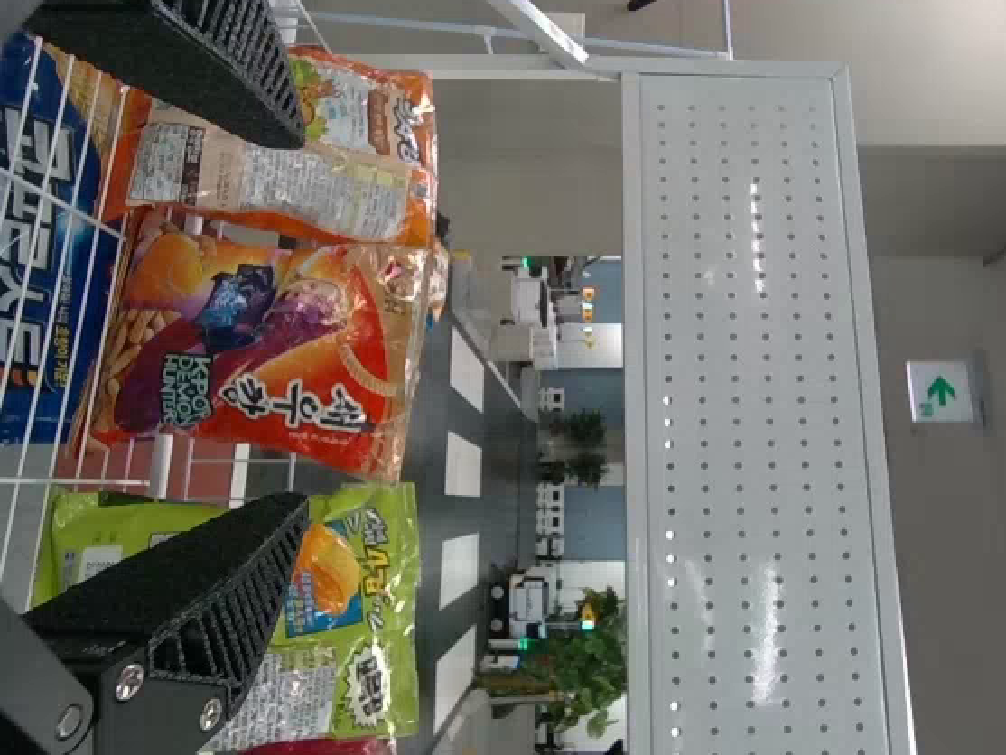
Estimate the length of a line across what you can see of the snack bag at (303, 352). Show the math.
Physical size: about 19.3 cm
Edge pixels: (113, 326), (417, 368)
Size in the image = sqrt((417 - 113)^2 + (368 - 326)^2) = 307 px
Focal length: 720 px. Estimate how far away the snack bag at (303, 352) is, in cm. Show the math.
Depth = focal length * physical size / size in the image = 720 * 19.3 / 307 = 45.3 cm
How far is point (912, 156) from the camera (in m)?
1.781
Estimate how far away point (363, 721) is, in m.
0.454
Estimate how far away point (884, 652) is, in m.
0.485
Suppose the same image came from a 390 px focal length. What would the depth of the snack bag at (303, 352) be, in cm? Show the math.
Depth = focal length * physical size / size in the image = 390 * 19.3 / 307 = 24.5 cm
